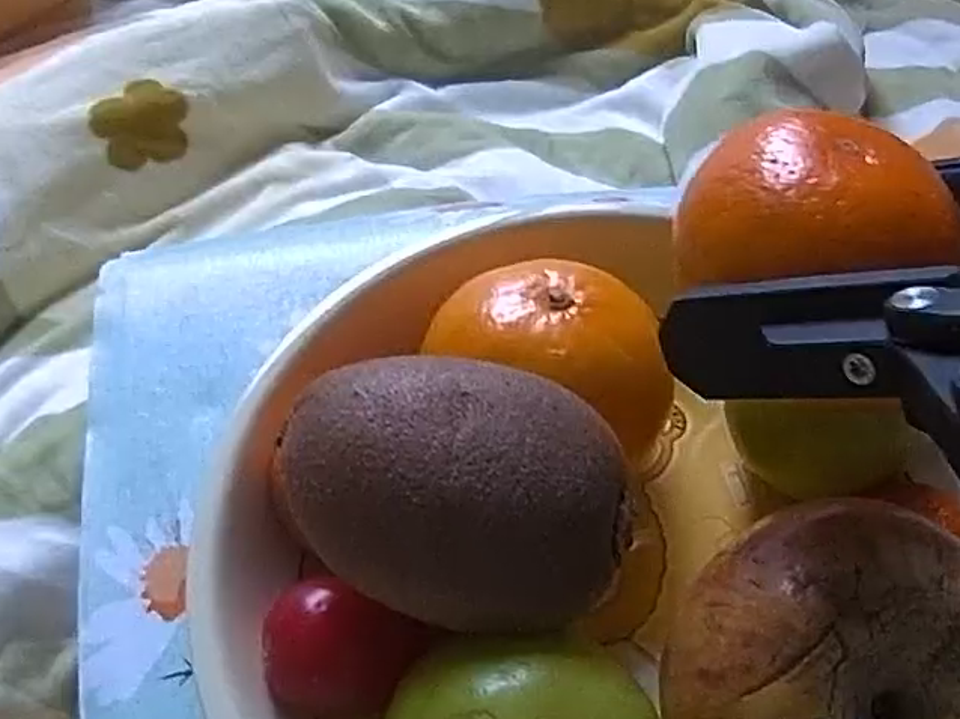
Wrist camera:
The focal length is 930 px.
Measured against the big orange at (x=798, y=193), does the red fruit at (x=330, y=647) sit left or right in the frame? Left.
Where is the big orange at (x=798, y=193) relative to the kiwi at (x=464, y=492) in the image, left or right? Right.
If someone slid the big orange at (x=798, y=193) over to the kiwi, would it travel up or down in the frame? Down.
